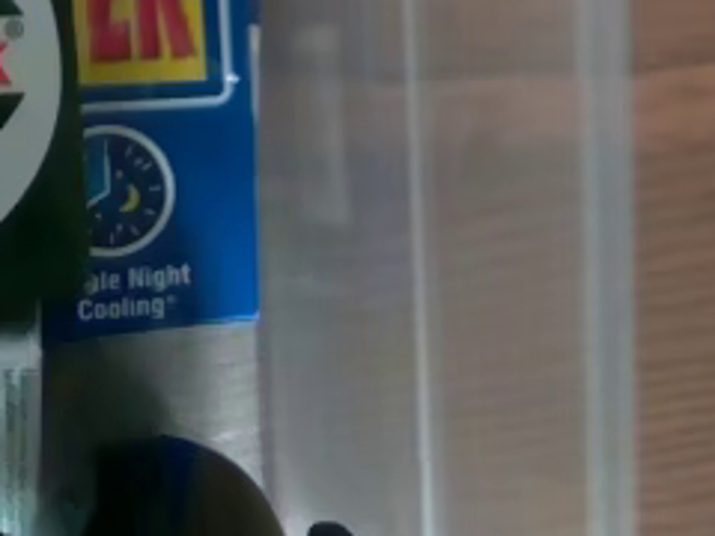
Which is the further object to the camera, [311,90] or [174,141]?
[311,90]

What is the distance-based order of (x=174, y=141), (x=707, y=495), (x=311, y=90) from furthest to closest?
(x=707, y=495)
(x=311, y=90)
(x=174, y=141)

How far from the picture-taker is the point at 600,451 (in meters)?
0.226

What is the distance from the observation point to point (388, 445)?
0.679ft

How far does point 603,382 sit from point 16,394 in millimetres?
140

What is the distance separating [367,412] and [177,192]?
72 millimetres

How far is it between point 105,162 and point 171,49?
0.069 feet

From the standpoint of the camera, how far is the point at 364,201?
0.654 ft

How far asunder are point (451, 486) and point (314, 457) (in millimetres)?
31

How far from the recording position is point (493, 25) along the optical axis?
206 millimetres

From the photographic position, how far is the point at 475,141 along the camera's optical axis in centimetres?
20.7

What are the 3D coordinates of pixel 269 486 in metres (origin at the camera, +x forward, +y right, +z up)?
(0.197, -0.018, -0.044)

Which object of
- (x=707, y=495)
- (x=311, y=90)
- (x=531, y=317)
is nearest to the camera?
(x=311, y=90)

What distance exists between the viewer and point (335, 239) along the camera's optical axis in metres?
0.198

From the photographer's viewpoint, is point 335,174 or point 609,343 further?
point 609,343

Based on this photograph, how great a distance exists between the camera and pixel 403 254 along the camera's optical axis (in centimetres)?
20.4

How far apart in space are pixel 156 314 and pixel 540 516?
108 millimetres

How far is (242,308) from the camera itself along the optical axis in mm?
159

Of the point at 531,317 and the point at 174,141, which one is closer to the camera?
the point at 174,141

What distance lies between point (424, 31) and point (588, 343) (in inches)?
2.96

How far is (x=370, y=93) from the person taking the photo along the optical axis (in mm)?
197

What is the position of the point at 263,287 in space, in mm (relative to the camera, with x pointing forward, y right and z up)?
(193, -19, -4)

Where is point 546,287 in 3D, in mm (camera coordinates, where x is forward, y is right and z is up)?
(217, 38, -4)
